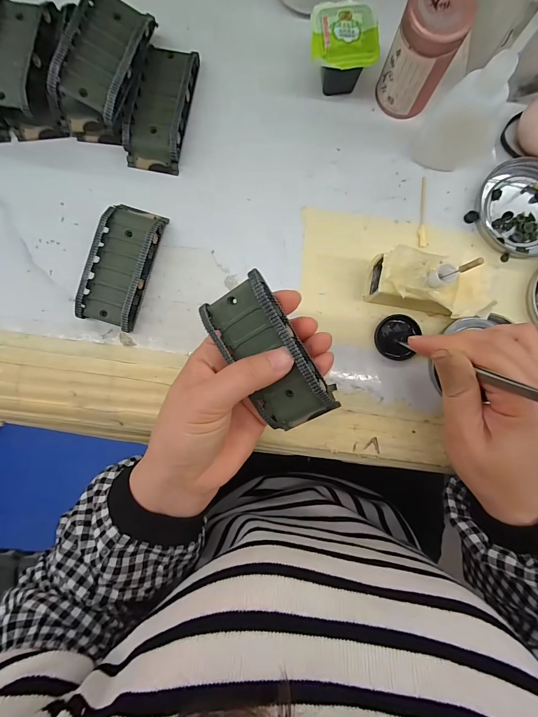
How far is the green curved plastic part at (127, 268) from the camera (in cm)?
25.4
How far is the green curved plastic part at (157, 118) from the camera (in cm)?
25.8
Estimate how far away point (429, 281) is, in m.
0.223
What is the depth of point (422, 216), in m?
0.260
